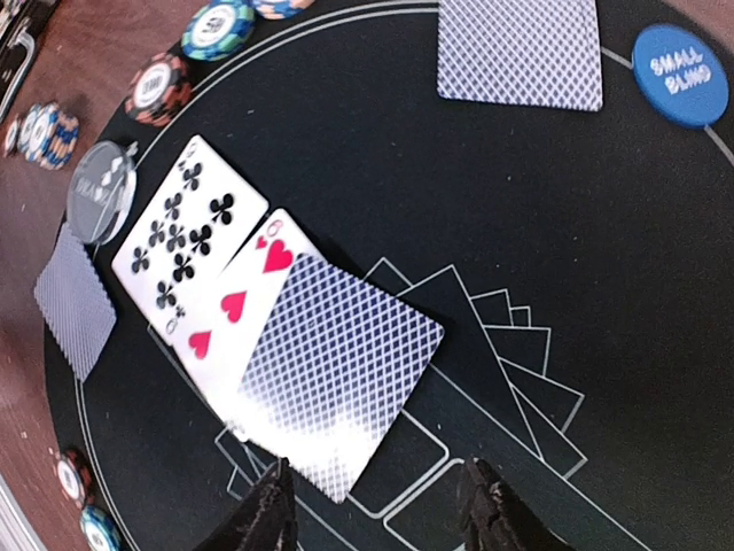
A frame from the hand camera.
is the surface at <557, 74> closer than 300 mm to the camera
yes
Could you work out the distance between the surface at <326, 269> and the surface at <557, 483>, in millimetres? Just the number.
123
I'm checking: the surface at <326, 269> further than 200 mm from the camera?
no
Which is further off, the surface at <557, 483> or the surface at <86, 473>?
surface at <86, 473>
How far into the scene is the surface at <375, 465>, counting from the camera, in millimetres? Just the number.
142
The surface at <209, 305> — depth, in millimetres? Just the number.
163
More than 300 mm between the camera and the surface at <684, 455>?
no
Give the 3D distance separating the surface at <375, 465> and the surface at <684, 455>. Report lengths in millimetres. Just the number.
128
